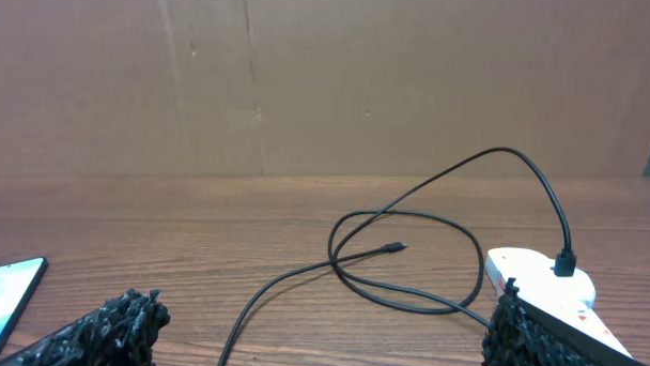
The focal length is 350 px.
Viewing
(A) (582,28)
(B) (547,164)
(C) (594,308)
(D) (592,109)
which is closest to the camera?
(C) (594,308)

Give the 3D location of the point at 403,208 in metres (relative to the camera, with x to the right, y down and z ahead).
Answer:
(0.118, 0.038, 0.523)

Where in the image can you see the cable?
(405, 195)

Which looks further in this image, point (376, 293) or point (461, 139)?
point (461, 139)

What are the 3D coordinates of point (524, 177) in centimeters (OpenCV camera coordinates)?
(35.0, -1.0, 60.5)

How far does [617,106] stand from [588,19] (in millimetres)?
151

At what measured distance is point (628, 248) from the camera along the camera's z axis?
411 millimetres

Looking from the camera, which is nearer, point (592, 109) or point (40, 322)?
point (40, 322)

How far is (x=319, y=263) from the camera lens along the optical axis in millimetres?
402

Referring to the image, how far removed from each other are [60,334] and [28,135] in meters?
0.810

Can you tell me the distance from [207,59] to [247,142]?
0.155 m

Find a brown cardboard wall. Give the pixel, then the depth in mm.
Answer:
(329,79), 579 mm

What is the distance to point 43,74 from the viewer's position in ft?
2.036

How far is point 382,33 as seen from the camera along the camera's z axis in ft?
1.780

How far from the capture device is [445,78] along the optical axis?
56.1cm

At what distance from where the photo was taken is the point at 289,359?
29.6 centimetres

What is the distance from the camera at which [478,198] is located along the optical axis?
53.9 centimetres

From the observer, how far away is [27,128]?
667 mm

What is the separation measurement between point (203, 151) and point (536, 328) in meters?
0.645
